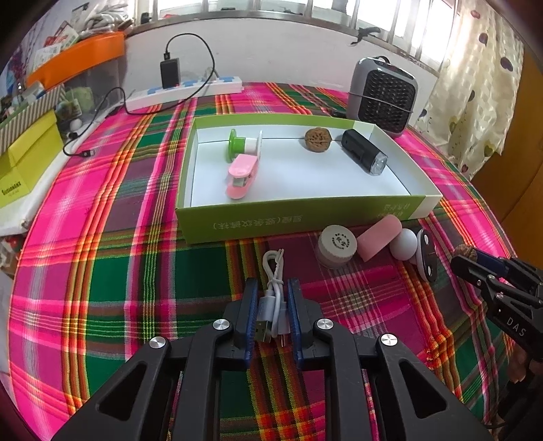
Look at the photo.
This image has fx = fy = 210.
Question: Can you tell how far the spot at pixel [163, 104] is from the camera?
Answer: 33.3 cm.

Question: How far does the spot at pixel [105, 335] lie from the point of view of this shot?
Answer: 8.8 cm.

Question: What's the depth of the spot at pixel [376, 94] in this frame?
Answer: 25.2 cm.

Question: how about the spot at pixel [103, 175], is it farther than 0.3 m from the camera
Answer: No.

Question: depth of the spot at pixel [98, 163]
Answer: 19.6 cm.

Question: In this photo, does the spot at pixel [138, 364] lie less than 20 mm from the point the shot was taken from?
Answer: No.

